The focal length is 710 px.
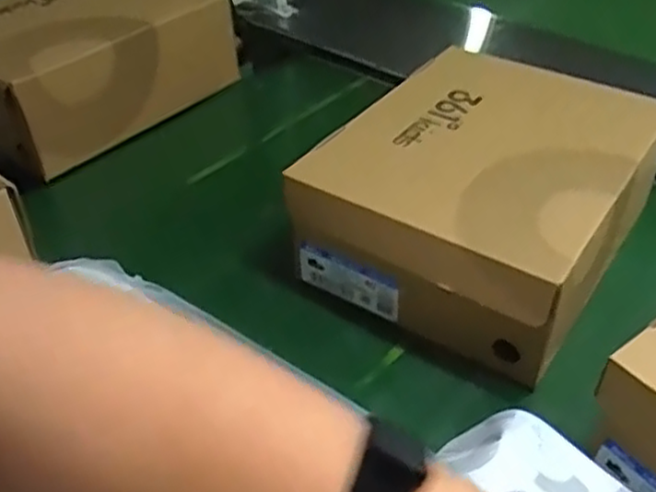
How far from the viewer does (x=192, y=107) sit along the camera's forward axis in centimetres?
83.6

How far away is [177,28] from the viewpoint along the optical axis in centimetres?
75.6

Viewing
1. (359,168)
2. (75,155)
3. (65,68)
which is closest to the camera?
(359,168)

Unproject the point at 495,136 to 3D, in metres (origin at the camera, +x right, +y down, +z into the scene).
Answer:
(0.144, -0.094, 0.605)

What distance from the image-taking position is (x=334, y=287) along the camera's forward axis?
0.627m

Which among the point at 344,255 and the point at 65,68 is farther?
the point at 65,68

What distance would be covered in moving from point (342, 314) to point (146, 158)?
1.063ft

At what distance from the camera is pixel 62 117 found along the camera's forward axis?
74.6 cm

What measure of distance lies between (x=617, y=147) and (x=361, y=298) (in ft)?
0.815

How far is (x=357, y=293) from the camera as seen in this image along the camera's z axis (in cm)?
61.3

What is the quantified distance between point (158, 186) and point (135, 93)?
0.370 ft

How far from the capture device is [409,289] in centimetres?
58.1

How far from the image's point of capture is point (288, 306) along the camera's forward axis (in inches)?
25.02

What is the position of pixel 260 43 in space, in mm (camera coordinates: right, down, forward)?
(-95, -284, 1000)

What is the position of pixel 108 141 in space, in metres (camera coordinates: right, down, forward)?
(-0.247, -0.118, 0.809)

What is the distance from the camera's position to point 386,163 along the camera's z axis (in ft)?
1.935

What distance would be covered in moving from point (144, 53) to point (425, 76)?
293 mm

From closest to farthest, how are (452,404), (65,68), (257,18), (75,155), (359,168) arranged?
(452,404)
(359,168)
(65,68)
(75,155)
(257,18)

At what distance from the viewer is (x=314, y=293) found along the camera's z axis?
2.092 ft

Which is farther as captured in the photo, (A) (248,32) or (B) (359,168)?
(A) (248,32)

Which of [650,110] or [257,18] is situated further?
[257,18]

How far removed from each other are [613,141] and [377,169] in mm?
199

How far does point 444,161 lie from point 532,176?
7.2cm
